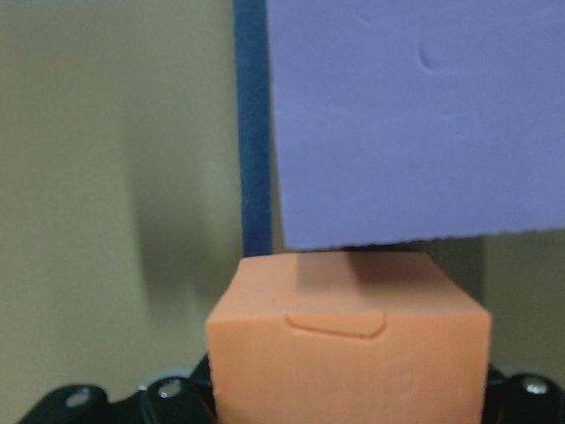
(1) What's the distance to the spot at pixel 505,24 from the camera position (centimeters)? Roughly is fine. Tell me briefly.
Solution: 8 cm or so.
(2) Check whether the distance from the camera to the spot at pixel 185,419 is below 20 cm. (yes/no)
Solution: yes
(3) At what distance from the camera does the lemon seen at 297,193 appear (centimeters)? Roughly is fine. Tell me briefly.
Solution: I can't find the lemon in this picture.
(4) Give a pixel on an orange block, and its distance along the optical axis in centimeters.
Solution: 348,369, 10 cm
